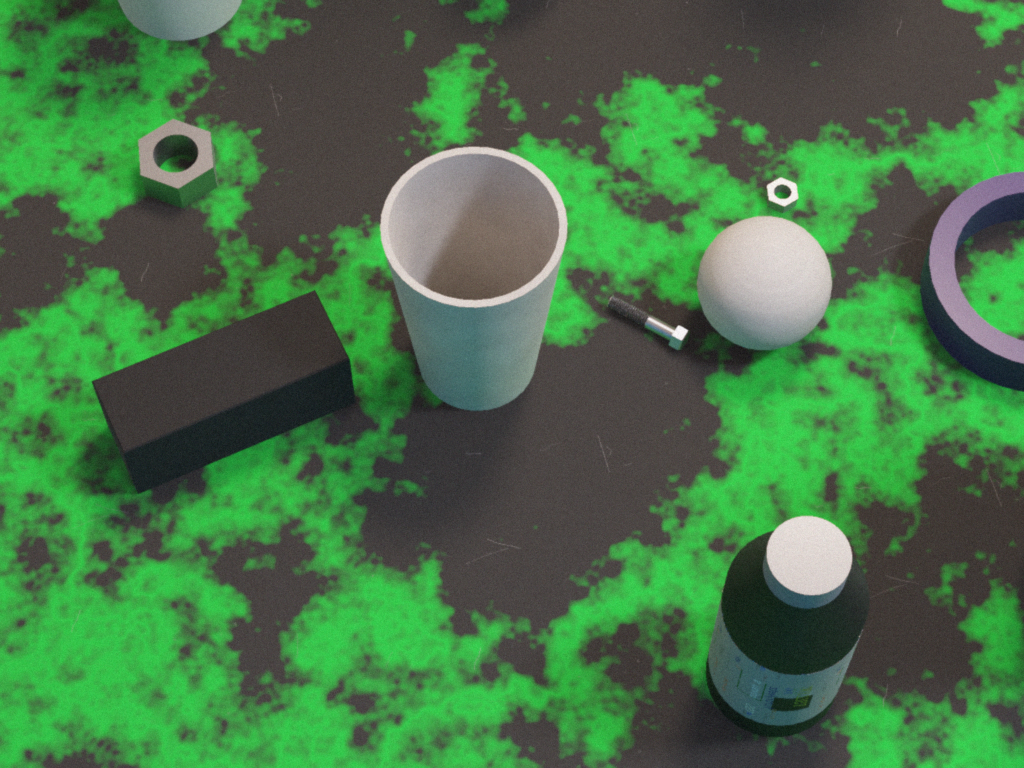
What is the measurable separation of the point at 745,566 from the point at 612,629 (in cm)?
10.6

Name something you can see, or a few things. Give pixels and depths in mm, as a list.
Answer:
- bottle (786, 628): 795 mm
- ball (764, 283): 912 mm

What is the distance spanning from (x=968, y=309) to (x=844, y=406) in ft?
0.218

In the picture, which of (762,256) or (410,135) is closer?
(762,256)

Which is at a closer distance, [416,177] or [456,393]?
[416,177]

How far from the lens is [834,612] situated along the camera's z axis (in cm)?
79.3

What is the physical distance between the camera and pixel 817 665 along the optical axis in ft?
2.647

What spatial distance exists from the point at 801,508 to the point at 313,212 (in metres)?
0.254

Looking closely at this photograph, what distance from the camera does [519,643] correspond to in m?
0.896

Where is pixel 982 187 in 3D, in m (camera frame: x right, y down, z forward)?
(0.205, -0.086, 0.967)

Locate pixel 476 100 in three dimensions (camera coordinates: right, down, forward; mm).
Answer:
(-16, -130, 1016)

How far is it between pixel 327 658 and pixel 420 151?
0.803 feet

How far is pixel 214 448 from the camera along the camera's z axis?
0.922 metres

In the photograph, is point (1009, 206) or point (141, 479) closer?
point (141, 479)

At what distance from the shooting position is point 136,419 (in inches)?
35.27

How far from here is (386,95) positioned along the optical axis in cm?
101.7

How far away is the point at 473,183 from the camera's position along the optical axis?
88.8cm

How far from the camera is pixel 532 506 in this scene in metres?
0.924
